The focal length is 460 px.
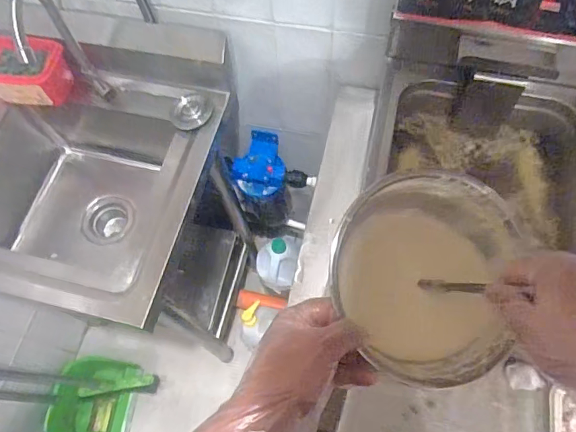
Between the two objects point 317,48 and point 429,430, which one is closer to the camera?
point 429,430

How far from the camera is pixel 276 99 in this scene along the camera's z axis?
0.981 m

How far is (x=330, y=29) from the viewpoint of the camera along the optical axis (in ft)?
2.527

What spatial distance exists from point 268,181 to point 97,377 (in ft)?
2.808

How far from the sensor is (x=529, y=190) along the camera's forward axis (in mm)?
641

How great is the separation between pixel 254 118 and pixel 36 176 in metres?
0.512

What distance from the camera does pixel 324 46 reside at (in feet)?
2.675

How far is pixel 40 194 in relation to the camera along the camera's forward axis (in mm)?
1058

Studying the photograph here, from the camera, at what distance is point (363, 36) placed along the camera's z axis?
2.491ft

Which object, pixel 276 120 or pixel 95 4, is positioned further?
pixel 276 120

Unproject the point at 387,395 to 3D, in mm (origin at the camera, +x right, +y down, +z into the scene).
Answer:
(136, 245, 627)

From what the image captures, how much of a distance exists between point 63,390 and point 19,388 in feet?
0.577

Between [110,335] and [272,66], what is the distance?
106.3 centimetres

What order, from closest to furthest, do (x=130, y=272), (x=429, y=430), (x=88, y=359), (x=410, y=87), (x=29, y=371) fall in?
1. (x=429, y=430)
2. (x=410, y=87)
3. (x=130, y=272)
4. (x=29, y=371)
5. (x=88, y=359)

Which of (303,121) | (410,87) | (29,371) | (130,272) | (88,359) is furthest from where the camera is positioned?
(88,359)

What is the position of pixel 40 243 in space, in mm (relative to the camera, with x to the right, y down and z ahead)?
(-561, 62, 1040)

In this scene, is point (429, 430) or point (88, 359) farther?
point (88, 359)

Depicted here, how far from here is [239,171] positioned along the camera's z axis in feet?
3.671

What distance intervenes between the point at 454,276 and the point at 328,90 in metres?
0.531

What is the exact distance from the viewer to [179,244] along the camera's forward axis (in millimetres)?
1260

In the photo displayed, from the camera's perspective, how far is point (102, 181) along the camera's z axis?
1.283 m

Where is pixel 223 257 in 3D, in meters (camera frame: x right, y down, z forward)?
(-0.185, 0.119, 1.321)

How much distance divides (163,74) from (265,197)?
0.374m
